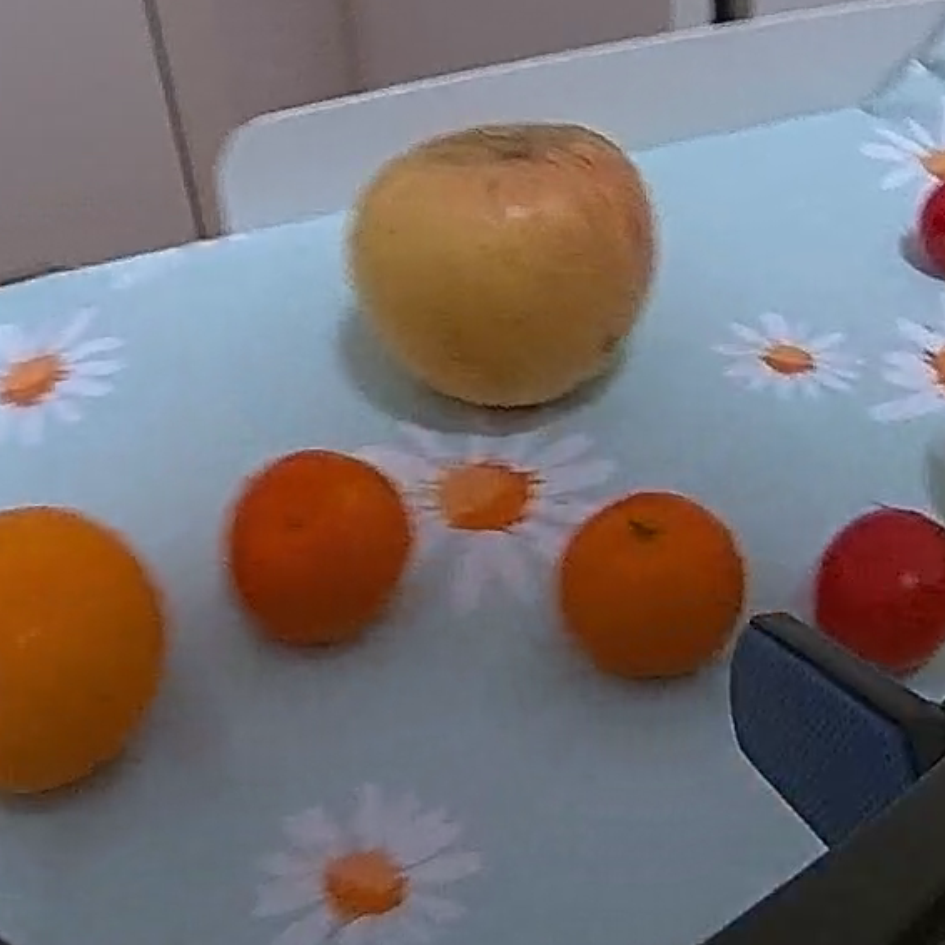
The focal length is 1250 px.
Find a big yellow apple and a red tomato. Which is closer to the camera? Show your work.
Big yellow apple: pixel (501, 262), depth ≈ 27.1 cm
Red tomato: pixel (885, 588), depth ≈ 21.9 cm
Compare the depths: 21.9 < 27.1
Answer: red tomato
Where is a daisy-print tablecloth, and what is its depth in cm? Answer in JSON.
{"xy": [543, 832], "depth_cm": 21.5}
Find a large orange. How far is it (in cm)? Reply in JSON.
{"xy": [59, 646], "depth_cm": 21.6}
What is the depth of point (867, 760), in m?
0.11
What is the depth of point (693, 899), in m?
0.20
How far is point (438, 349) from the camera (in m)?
0.28
